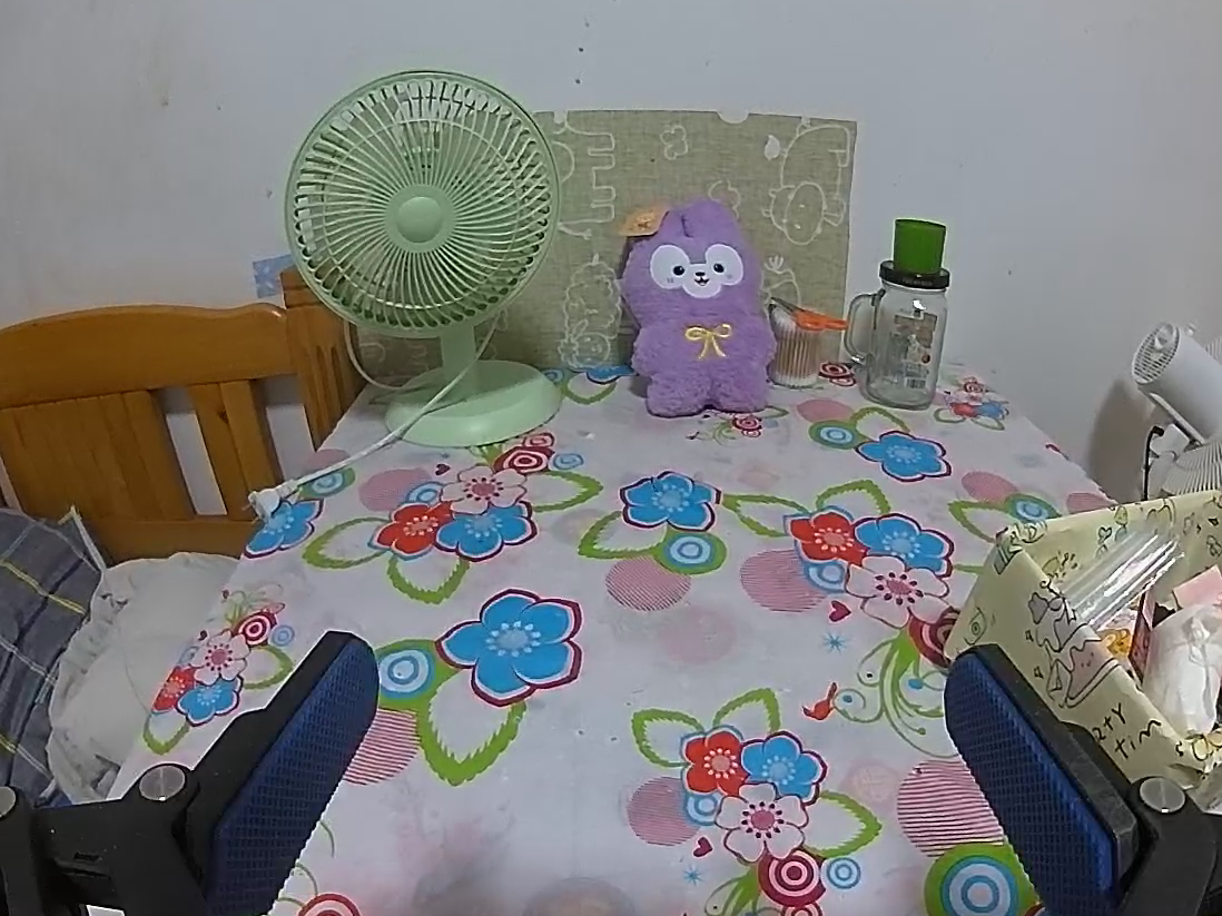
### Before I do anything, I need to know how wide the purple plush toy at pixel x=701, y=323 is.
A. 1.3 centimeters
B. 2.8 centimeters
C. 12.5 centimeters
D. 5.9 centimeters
C.

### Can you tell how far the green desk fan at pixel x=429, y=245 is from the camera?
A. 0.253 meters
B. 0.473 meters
B.

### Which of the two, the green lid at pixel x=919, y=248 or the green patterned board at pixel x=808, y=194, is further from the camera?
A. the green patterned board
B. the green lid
A.

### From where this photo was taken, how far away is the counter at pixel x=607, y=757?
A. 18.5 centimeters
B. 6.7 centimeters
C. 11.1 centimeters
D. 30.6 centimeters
D.

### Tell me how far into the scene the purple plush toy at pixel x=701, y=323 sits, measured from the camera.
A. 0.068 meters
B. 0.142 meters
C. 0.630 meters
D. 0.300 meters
C.

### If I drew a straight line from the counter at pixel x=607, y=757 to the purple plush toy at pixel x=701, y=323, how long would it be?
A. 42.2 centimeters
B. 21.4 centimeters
A.

